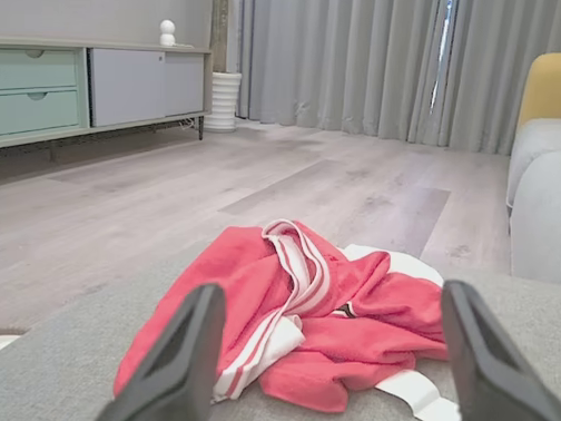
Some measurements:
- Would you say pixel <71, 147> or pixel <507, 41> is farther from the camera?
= pixel <507, 41>
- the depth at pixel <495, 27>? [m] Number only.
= 3.48
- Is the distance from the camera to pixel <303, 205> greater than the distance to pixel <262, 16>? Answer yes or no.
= no
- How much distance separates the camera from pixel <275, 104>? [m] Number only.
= 4.14
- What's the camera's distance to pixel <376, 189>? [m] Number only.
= 2.39
